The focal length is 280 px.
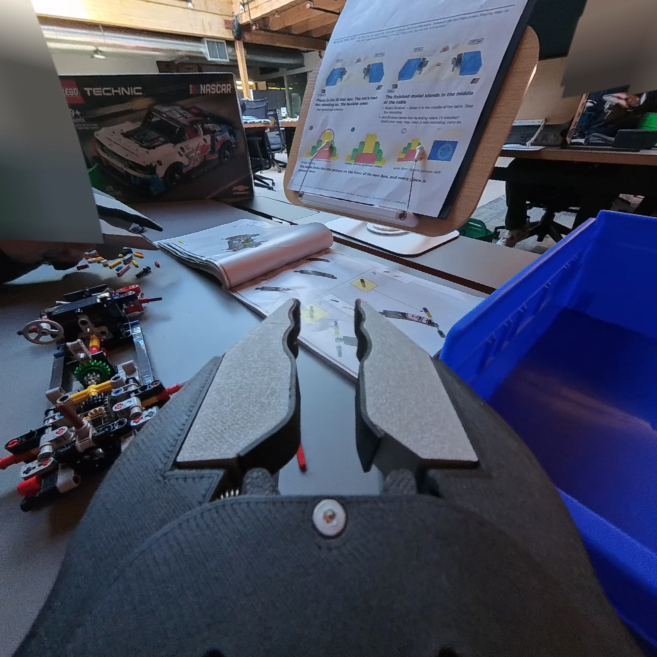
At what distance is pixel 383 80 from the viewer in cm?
39.1

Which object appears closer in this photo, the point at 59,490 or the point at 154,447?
the point at 154,447

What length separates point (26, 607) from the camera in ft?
0.43

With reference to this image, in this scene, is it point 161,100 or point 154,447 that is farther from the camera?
point 161,100

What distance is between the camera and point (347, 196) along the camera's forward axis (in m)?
0.42

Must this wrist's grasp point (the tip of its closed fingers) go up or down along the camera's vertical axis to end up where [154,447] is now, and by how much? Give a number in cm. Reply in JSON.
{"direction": "down", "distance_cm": 4.2}

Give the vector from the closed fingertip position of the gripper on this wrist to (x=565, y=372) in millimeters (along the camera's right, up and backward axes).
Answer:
(204, -52, -85)

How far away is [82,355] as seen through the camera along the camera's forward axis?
0.714 ft

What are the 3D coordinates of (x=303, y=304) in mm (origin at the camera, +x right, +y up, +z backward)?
(-30, 29, -326)

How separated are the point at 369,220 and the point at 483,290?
0.610 feet

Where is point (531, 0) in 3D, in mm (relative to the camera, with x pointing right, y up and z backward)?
(219, 354, -297)

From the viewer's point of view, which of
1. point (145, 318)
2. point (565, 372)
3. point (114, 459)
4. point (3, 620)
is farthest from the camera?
point (145, 318)

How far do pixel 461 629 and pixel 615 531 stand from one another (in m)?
0.12

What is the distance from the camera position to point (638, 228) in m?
0.25

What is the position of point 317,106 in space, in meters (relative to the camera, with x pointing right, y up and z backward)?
(-0.019, 0.369, -0.458)

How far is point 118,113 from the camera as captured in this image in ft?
2.10

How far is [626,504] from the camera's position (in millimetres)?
158

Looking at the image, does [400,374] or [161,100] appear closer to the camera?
[400,374]

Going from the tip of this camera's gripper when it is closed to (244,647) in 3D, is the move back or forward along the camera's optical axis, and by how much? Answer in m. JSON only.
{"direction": "back", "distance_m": 0.116}

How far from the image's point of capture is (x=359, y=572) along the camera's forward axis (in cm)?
4.3

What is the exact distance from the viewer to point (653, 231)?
0.24m

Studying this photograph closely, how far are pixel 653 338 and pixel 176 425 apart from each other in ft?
1.33

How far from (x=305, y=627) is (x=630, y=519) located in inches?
8.47

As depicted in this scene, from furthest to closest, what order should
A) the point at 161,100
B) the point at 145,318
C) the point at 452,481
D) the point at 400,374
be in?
the point at 161,100 → the point at 145,318 → the point at 400,374 → the point at 452,481

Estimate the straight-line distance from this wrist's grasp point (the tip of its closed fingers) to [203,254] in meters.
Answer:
0.32

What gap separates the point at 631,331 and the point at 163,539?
15.91 inches

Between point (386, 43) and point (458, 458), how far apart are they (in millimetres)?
546
